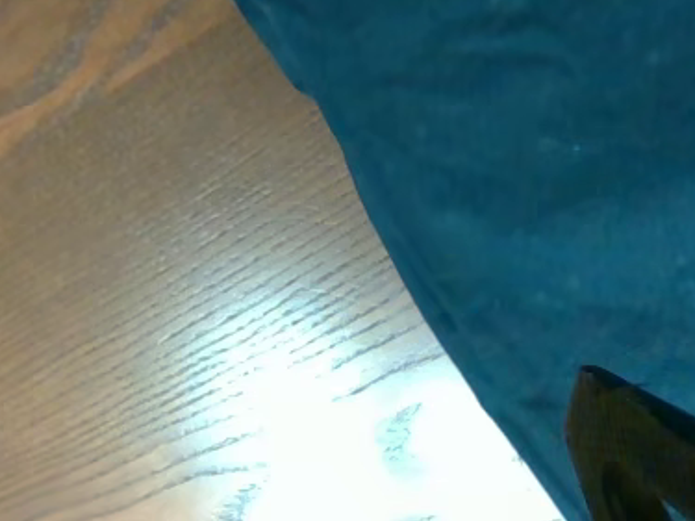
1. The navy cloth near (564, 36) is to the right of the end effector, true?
yep
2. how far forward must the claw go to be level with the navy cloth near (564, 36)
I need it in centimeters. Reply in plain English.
Projected onto the approach axis, the distance from the fingertips to the navy cloth near (564, 36) comes to 15.4 centimeters.
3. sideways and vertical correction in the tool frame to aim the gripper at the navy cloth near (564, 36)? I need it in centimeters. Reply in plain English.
To line the gripper up with the navy cloth near (564, 36) in its own frame, it should move 10.9 centimeters right and 3.4 centimeters up.
